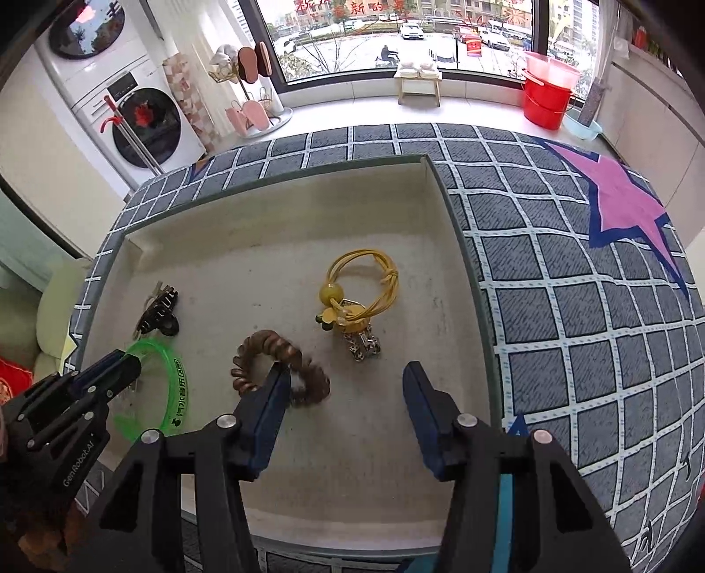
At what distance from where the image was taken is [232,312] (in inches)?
6.47

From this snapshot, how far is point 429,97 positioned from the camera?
1.24 m

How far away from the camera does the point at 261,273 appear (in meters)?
0.17

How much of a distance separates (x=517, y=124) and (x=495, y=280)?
1.61 meters

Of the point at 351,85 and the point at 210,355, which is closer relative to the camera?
the point at 210,355

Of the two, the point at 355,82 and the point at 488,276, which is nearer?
the point at 488,276

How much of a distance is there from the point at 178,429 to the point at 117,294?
159mm

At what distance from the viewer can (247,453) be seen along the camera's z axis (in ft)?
0.22

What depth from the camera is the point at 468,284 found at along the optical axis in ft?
0.38

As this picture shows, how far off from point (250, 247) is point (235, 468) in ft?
0.51

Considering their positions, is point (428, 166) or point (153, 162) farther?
point (153, 162)

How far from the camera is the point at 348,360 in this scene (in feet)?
0.45

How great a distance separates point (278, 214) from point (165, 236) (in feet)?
0.38

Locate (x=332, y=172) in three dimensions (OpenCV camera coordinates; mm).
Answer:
(-8, -85, 165)

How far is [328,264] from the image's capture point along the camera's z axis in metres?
0.17

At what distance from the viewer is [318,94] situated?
1.42 meters

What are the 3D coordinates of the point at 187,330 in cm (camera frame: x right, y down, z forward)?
(-11.0, 2.0, 16.6)
